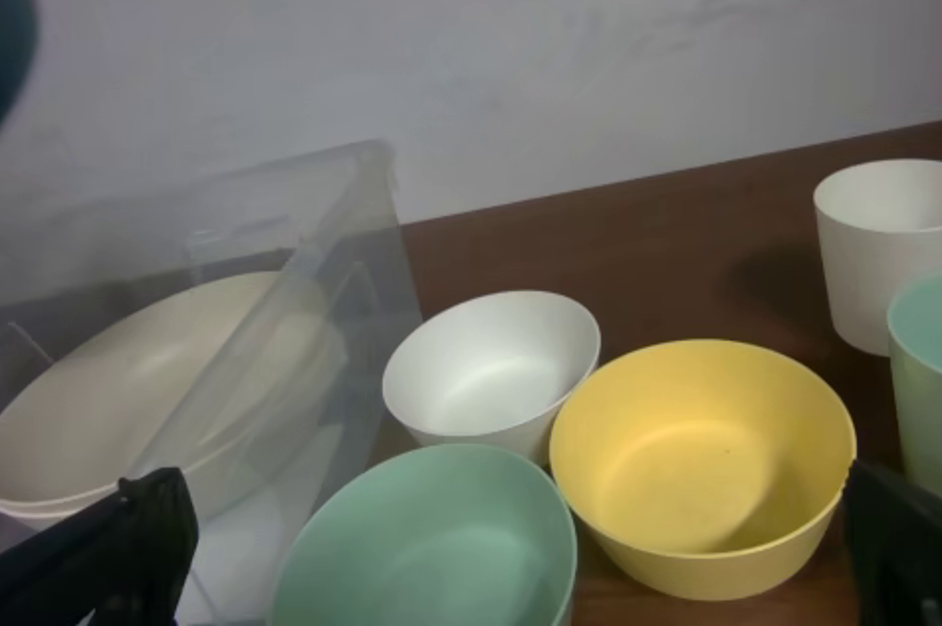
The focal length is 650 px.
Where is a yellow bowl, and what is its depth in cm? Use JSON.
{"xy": [703, 436], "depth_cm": 31.6}
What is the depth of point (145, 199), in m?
0.45
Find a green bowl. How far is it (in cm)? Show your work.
Location: (435, 547)
Edges: (300, 534), (574, 534)
Size in the image = 574 - 300 = 274 px
Actual size: about 11.4 cm
Depth = focal length * actual size / size in the image = 650 * 11.4 / 274 = 27.0 cm
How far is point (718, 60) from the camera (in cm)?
54.9
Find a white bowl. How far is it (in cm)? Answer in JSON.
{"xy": [482, 371], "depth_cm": 40.1}
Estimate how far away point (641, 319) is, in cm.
42.3
